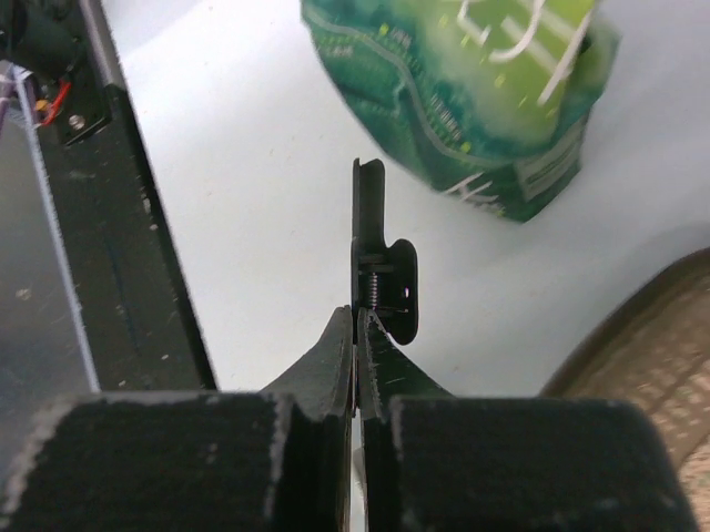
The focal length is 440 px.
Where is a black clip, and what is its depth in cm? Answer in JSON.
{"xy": [383, 274], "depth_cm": 15.8}
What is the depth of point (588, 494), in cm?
3.0
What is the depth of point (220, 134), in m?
0.423
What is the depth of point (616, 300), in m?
0.304
